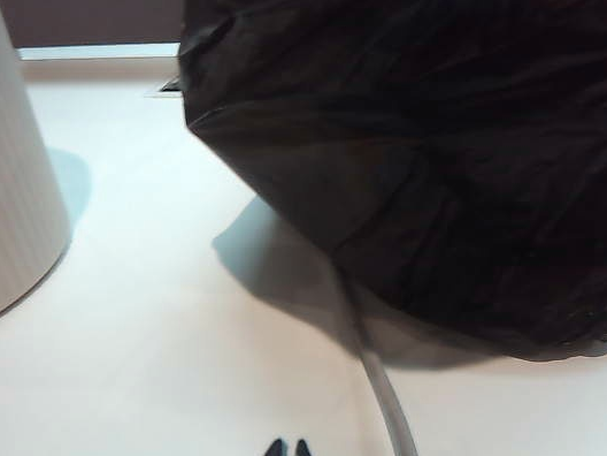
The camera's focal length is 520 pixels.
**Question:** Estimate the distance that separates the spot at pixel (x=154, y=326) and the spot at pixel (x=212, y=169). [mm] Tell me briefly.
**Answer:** The distance is about 193 mm.

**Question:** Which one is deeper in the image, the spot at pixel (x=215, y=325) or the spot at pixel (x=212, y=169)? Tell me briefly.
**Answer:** That would be the spot at pixel (x=212, y=169).

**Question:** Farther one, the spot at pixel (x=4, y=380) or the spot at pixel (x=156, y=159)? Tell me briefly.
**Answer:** That would be the spot at pixel (x=156, y=159).

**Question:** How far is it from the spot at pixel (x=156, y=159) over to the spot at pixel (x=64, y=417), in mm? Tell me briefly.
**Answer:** About 282 mm apart.

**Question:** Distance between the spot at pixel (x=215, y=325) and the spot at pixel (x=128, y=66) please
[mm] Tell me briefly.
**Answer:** 578 mm

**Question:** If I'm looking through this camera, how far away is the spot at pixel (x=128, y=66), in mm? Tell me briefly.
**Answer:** Its depth is about 765 mm.

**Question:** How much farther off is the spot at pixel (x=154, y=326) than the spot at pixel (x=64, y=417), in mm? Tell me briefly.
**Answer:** About 45 mm.

